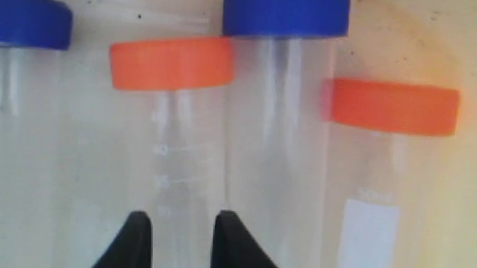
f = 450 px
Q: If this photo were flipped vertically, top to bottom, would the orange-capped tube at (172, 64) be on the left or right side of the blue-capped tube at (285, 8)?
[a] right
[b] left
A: b
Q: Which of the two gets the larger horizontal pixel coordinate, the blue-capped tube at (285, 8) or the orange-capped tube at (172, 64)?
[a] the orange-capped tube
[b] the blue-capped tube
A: b
